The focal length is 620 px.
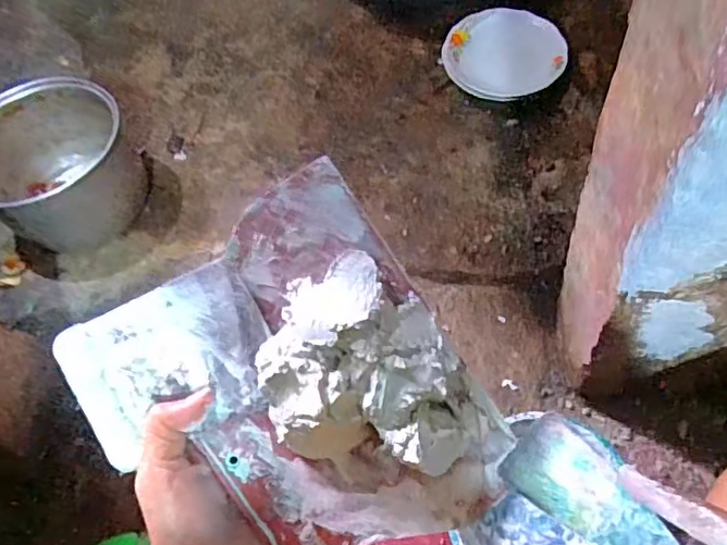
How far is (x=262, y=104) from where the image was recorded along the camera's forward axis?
1161mm

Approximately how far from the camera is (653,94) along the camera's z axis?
38.3 cm

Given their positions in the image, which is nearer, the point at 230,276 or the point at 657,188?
the point at 230,276

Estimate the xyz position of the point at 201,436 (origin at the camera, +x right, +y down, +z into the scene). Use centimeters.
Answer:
(-8.5, 8.8, 33.8)

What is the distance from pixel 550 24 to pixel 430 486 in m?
0.992

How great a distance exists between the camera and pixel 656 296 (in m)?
0.498

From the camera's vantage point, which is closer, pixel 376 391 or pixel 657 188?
pixel 376 391

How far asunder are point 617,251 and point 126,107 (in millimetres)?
939

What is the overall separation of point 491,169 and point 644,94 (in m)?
0.623

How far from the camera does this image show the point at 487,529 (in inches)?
27.50

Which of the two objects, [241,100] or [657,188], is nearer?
[657,188]

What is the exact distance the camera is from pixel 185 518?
12.49 inches

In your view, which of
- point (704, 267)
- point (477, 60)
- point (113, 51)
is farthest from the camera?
point (113, 51)

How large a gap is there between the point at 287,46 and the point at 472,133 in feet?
1.413

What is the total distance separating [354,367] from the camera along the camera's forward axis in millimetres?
317

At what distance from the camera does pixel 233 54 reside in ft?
4.088

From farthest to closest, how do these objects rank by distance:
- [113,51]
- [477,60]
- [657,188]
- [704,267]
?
[113,51], [477,60], [704,267], [657,188]

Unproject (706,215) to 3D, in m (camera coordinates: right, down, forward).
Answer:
(0.223, -0.037, 0.384)

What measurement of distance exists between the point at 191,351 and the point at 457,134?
81.8 cm

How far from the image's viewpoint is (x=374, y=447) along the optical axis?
13.34 inches

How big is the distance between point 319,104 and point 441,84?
0.223 metres

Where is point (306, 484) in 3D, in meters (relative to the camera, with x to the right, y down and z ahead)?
(-0.030, 0.115, 0.336)

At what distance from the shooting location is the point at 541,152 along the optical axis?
1010 millimetres
